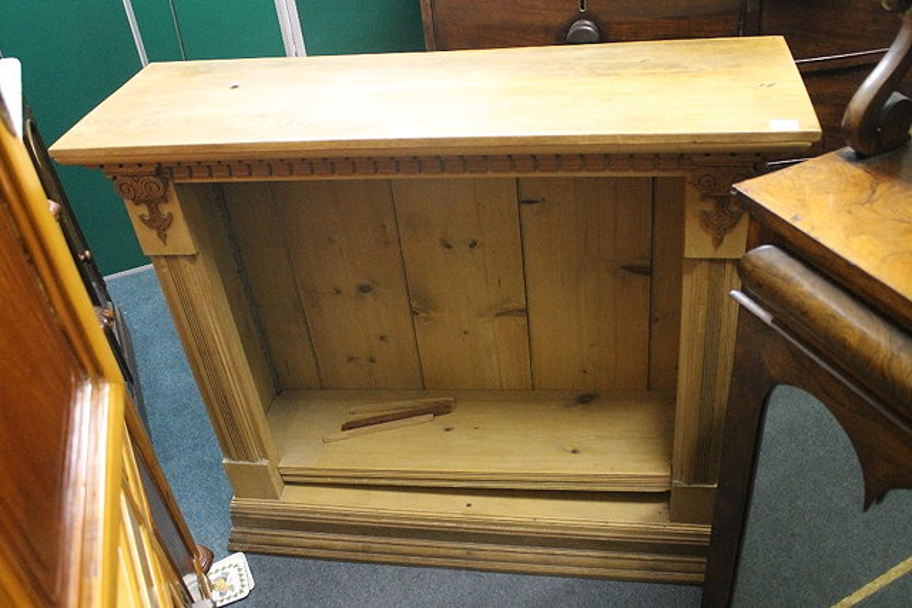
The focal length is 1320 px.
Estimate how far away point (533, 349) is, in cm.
235.3
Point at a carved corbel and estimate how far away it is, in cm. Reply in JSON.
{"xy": [720, 200], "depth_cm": 188.5}
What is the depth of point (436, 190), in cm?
217.8
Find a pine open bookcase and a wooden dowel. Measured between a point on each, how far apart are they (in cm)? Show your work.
Pine open bookcase: pixel (458, 288), depth: about 229.1 cm
Wooden dowel: pixel (376, 427), depth: about 241.0 cm
Difference in the image plane: about 29.3 cm
Depth difference = 241.0 - 229.1 = 11.9 cm
Total distance = sqrt(difference in the image plane^2 + depth difference^2) = sqrt(29.3^2 + 11.9^2) = 31.6 cm
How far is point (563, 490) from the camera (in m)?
2.313
